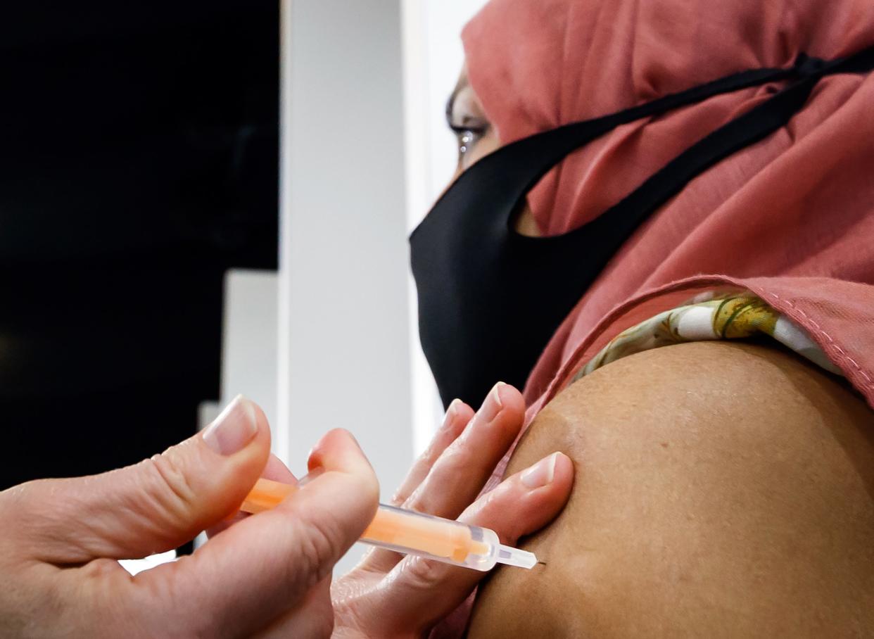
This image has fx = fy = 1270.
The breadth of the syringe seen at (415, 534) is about 1.2cm.
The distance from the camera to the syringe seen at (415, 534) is 36.5cm.
